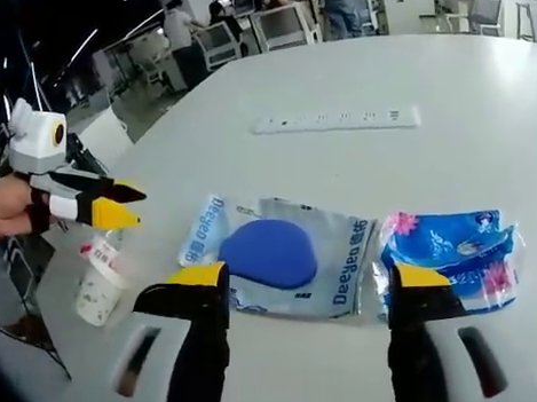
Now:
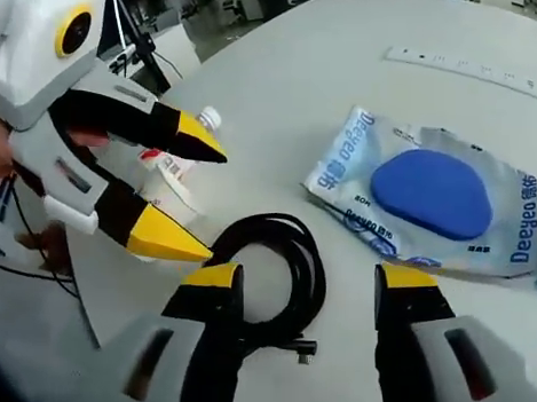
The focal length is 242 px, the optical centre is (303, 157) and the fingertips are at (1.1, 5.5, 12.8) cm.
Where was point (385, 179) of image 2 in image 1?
[229, 249]
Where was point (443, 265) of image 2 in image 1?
[269, 310]
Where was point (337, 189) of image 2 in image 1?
[198, 262]
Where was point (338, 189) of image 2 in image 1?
[199, 262]
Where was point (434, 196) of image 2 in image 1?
[264, 257]
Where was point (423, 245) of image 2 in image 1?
[259, 297]
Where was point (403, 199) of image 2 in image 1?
[242, 263]
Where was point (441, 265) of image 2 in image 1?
[267, 310]
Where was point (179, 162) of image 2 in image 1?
[107, 252]
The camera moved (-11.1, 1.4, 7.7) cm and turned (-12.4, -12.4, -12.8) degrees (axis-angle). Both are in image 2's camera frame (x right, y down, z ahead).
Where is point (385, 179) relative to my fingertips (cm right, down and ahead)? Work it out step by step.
Same point in image 1: (229, 249)
Lens distortion: too large to triangulate
Estimated depth ≈ 19.9 cm
Right of the camera ≈ 7.1 cm
Down from the camera ≈ 1.9 cm
Offset = (right, down, depth) − fingertips = (7.1, 1.9, 19.9) − (1.1, 5.5, 12.8) = (6.0, -3.6, 7.1) cm
Is that point where the fingertips would close? no
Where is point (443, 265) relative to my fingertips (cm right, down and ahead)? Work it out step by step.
Same point in image 1: (269, 310)
Lens distortion: too large to triangulate
Estimated depth ≈ 14.0 cm
Right of the camera ≈ 10.1 cm
Down from the camera ≈ 7.8 cm
Offset = (right, down, depth) − fingertips = (10.1, 7.8, 14.0) − (1.1, 5.5, 12.8) = (9.0, 2.3, 1.2) cm
Is that point where the fingertips would close? no
